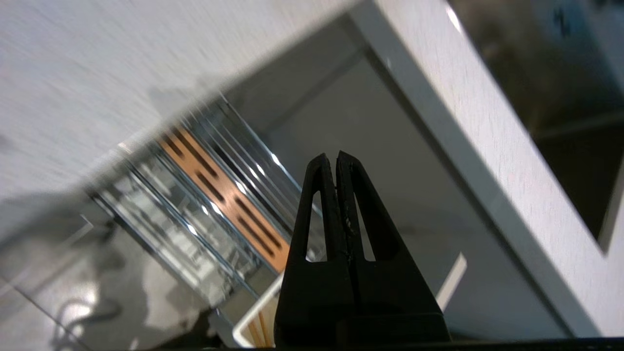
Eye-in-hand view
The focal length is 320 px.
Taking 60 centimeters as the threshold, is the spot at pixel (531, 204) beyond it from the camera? no
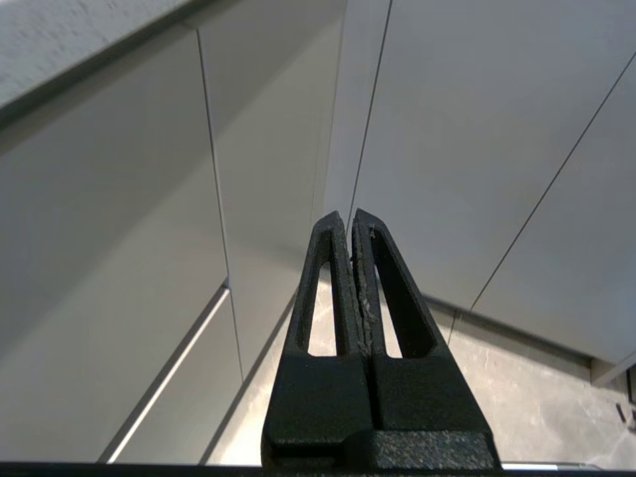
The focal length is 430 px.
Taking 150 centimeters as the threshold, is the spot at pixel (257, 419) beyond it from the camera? no
